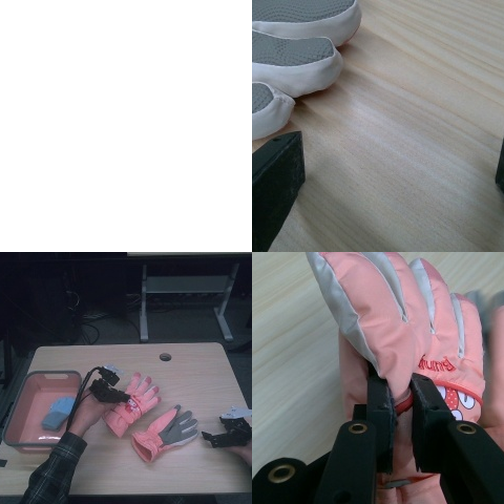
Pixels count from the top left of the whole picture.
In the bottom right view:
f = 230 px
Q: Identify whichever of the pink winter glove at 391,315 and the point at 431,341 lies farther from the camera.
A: The point at 431,341 is more distant.
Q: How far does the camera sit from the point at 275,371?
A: Close to 199 millimetres.
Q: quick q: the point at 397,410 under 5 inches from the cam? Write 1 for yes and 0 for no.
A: 1
